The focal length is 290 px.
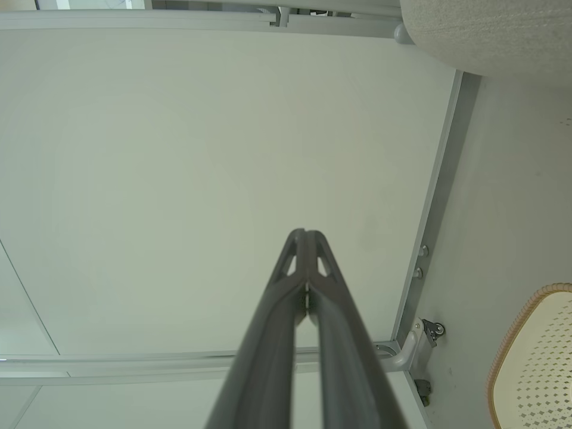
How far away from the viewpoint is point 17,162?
2.152 feet

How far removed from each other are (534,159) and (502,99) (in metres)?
0.15

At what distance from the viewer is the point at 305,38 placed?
0.58m

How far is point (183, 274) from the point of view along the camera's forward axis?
824 mm

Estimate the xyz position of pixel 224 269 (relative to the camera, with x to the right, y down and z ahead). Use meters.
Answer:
(-0.168, 0.152, 0.821)

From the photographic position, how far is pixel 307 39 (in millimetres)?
581

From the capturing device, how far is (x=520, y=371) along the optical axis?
40.9 centimetres

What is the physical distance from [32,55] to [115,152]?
232 mm

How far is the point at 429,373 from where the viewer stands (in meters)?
0.89

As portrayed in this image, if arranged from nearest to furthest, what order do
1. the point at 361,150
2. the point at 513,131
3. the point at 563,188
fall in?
the point at 563,188, the point at 513,131, the point at 361,150

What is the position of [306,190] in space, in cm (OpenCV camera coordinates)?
(5.3, -6.0, 73.9)

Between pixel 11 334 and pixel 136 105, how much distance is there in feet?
2.59

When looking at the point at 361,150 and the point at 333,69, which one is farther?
the point at 361,150

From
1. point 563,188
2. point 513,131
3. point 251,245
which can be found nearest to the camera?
point 563,188

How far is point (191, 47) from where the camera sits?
0.58 m

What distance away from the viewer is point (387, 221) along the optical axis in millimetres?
787

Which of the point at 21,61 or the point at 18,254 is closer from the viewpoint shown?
the point at 21,61

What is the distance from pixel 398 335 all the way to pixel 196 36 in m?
1.04

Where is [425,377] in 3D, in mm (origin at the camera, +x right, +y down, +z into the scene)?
(447, 521, 908)

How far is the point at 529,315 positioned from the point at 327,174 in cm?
47.8

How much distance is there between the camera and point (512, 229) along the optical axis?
0.57 metres

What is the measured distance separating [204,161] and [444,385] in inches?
35.24

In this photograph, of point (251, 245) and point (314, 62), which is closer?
point (314, 62)
